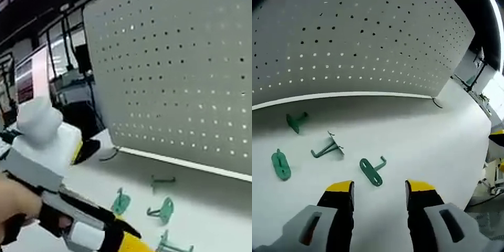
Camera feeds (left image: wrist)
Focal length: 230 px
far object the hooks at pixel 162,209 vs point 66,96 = point 66,96
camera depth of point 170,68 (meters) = 0.387
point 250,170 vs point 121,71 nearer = point 250,170
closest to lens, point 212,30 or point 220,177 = point 212,30
